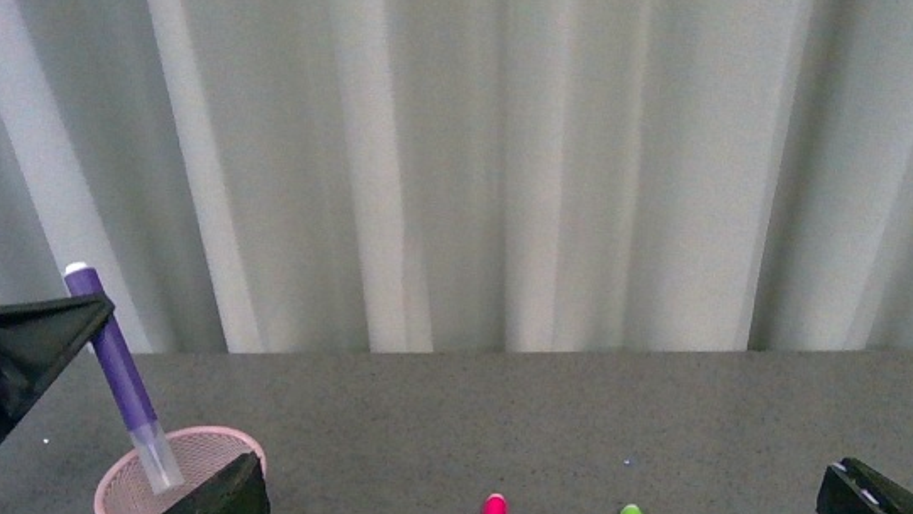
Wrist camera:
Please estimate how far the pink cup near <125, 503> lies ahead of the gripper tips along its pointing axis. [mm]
198 mm.
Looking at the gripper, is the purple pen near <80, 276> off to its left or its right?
Left.
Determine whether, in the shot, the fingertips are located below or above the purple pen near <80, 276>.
Below.
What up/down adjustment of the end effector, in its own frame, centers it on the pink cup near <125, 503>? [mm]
Down 204 mm.
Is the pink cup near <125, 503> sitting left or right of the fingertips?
Left.
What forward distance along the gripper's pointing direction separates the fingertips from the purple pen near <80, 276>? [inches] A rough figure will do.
9 in.
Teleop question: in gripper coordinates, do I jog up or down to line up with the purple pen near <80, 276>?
Down.
